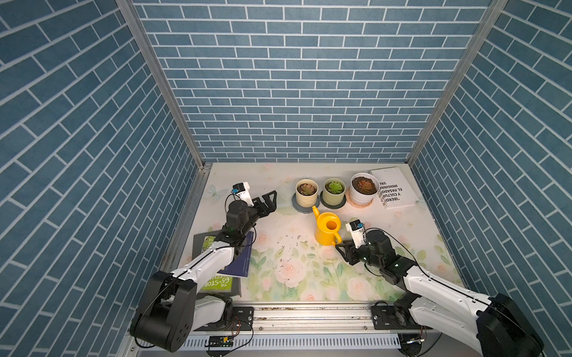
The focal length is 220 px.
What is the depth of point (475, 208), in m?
0.815
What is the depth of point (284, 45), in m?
0.812
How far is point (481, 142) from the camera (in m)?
0.791
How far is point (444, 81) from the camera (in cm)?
92.6
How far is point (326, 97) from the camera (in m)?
0.972
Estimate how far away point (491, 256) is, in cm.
75.6
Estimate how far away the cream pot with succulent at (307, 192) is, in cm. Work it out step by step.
Opposite edges: (307, 177), (307, 207)
Real span ≈ 13.9 cm
Apparent span = 207 − 177 = 30 px
Distance from the camera = focal length × real span ÷ apparent span = 220 × 13.9 ÷ 30 = 101.9 cm
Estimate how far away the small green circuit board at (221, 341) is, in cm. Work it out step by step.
Opposite edges: (209, 341), (233, 341)
Real span ≈ 7.9 cm
Apparent span = 233 − 209 = 24 px
Distance from the camera = focal length × real span ÷ apparent span = 220 × 7.9 ÷ 24 = 72.4 cm
